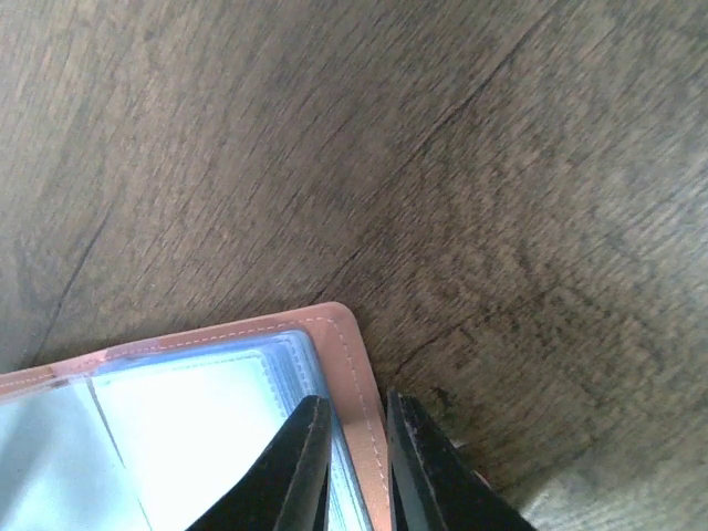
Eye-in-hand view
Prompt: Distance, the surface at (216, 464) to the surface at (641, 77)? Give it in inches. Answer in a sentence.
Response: From the surface at (216, 464) to the surface at (641, 77) it is 4.9 in.

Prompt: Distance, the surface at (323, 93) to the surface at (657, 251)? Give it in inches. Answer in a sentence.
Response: From the surface at (323, 93) to the surface at (657, 251) it is 2.6 in.

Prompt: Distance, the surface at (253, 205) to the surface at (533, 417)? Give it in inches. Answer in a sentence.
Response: From the surface at (253, 205) to the surface at (533, 417) it is 2.9 in.

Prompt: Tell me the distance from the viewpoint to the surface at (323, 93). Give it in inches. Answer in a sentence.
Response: The range from the camera to the surface at (323, 93) is 3.3 in.

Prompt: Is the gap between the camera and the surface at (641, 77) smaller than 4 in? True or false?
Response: true

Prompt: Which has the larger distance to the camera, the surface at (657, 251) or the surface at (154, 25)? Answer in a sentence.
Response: Given the surface at (657, 251) and the surface at (154, 25), the farther one from the lens is the surface at (154, 25).

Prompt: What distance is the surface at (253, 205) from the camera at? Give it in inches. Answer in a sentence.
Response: Along the camera's viewing axis, the surface at (253, 205) is 3.8 in out.

